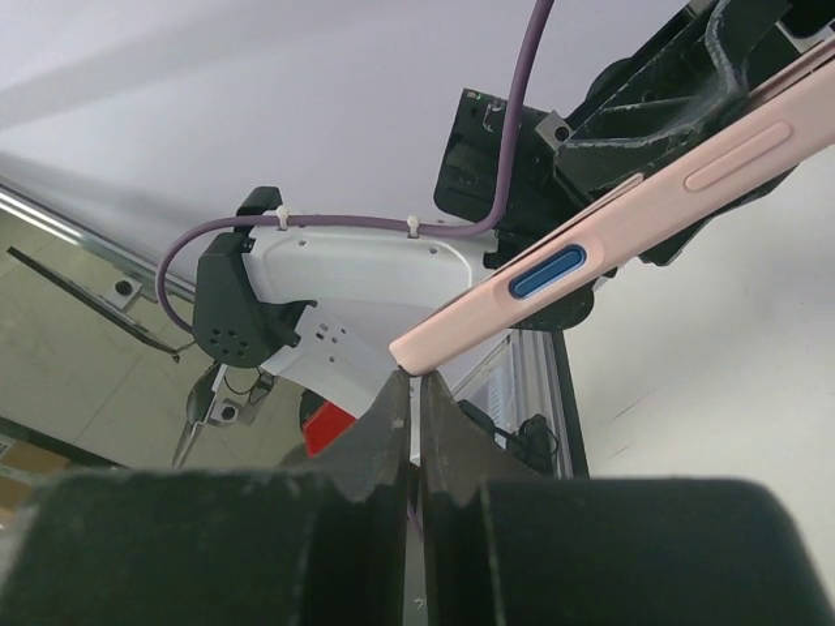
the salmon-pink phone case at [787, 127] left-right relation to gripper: right
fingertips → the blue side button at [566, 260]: 5.7 cm
